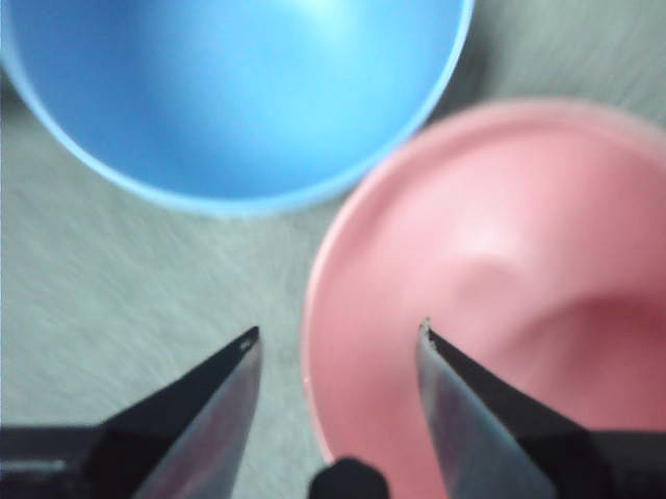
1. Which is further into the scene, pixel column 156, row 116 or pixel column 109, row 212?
pixel column 109, row 212
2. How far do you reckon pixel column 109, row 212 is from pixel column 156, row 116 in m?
0.057
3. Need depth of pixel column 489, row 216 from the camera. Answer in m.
0.195
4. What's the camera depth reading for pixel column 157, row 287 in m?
0.212
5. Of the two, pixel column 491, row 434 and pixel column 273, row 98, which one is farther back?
pixel column 273, row 98
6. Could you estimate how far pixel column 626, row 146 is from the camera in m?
0.152
